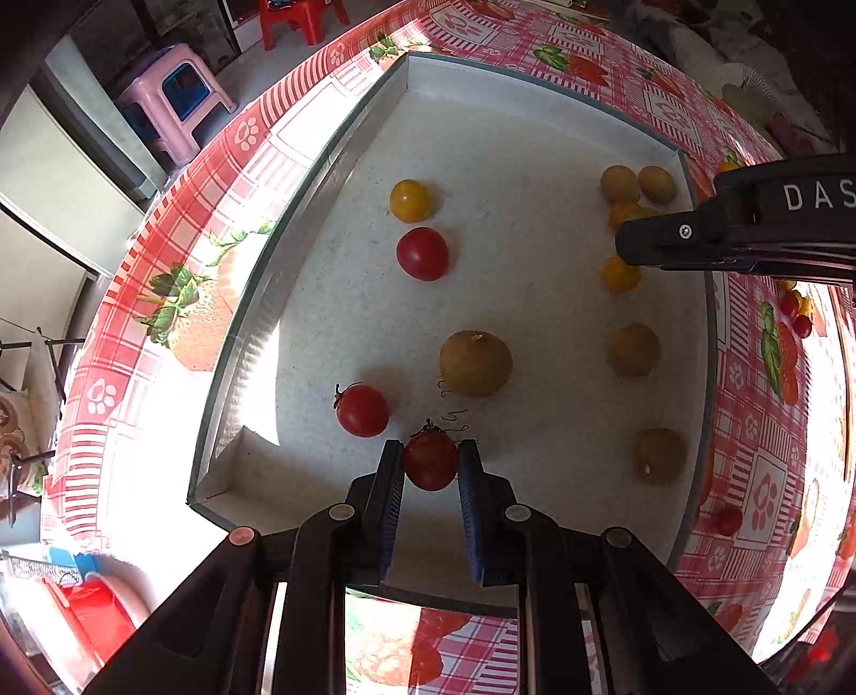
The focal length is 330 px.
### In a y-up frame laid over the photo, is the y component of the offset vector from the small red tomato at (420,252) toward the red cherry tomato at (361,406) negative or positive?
negative

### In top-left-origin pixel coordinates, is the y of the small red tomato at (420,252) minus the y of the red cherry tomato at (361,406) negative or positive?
negative

